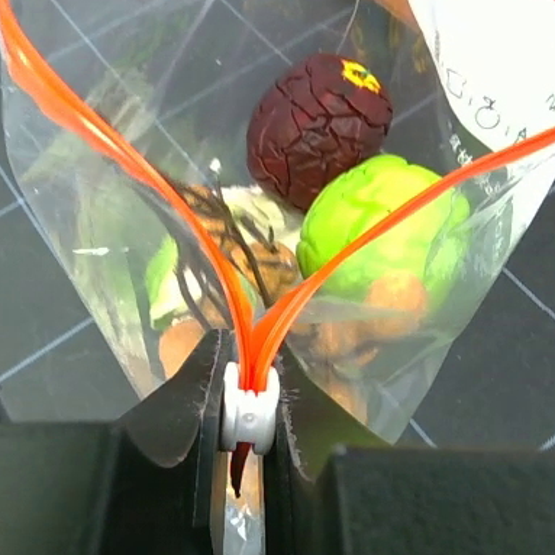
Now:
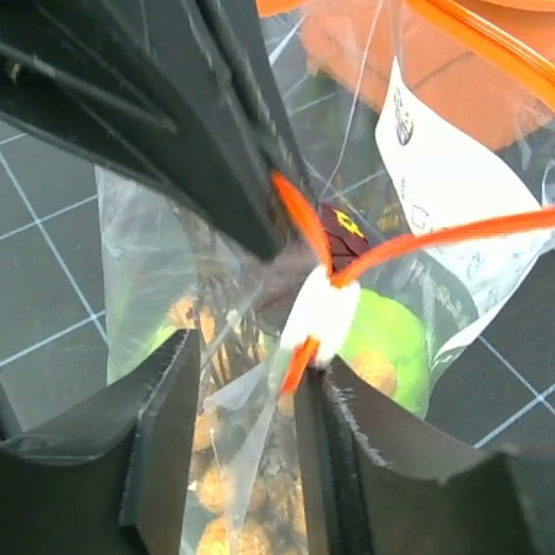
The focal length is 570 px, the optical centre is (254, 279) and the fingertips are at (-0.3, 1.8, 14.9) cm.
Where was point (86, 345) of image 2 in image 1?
[90, 352]
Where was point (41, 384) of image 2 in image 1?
[45, 402]
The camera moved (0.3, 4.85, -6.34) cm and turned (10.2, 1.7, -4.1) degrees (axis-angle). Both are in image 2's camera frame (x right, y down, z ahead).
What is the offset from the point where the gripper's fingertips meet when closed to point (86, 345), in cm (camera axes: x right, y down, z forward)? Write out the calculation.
Match in image 1: (90, 352)
Lens distortion: small
Without the rotation = (90, 352) rotated by (-10.2, -1.7, 4.1) degrees = (56, 446)
Parallax in y = 446 - 345 = 101 px
Pixels from centre = 446 - 279 = 167 px
Depth = (focal length · move down - pixels from centre · move ahead) / parallax = (570 · 4.85 - 167 · (-6.34)) / 101 = (2764.5 - (-1058.78)) / 101 = 3823.28 / 101 = 37.9 cm
Right of the camera = (x - centre x) · depth / focal length = (86 - 254) · 37.9 / 570 = -11.2 cm
Down from the camera = (y - centre y) · depth / focal length = (345 - 279) · 37.9 / 570 = 4.4 cm
From the fingertips = (right, down, depth) - fingertips = (-11.2, 4.4, 37.9) - (-0.3, 1.8, 14.9) = (-10.9, 2.6, 23.0) cm
Between the fingers? no
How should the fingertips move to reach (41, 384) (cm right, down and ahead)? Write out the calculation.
Match in image 1: (45, 402)
Lens distortion: small
Without the rotation = (45, 402) rotated by (-10.2, -1.7, 4.1) degrees = (1, 498)
Parallax in y = 498 - 384 = 114 px
Pixels from centre = 498 - 279 = 219 px
Depth = (focal length · move down - pixels from centre · move ahead) / parallax = (570 · 4.85 - 219 · (-6.34)) / 114 = (2764.5 - (-1388.46)) / 114 = 4152.96 / 114 = 36.4 cm
Right of the camera = (x - centre x) · depth / focal length = (41 - 254) · 36.4 / 570 = -13.6 cm
Down from the camera = (y - centre y) · depth / focal length = (384 - 279) · 36.4 / 570 = 6.7 cm
From the fingertips = (right, down, depth) - fingertips = (-13.6, 6.7, 36.4) - (-0.3, 1.8, 14.9) = (-13.3, 4.9, 21.5) cm
Between the fingers? no
